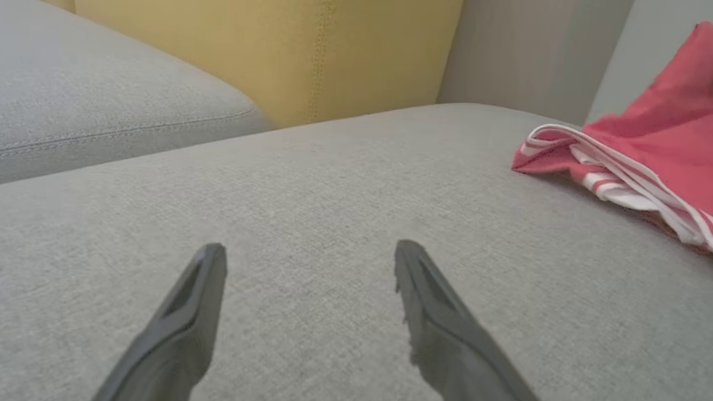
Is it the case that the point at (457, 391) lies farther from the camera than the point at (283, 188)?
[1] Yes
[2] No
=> [2]
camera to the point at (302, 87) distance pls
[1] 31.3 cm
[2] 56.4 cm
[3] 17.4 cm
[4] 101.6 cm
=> [2]
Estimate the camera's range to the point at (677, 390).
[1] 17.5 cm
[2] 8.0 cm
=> [1]
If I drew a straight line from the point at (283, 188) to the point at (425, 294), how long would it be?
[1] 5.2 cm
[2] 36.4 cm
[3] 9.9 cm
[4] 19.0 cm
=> [4]
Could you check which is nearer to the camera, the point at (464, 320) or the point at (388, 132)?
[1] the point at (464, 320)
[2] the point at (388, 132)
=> [1]
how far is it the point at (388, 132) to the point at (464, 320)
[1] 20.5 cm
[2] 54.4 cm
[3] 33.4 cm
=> [3]
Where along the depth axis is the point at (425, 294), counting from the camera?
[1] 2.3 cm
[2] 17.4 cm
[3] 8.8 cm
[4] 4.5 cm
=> [3]
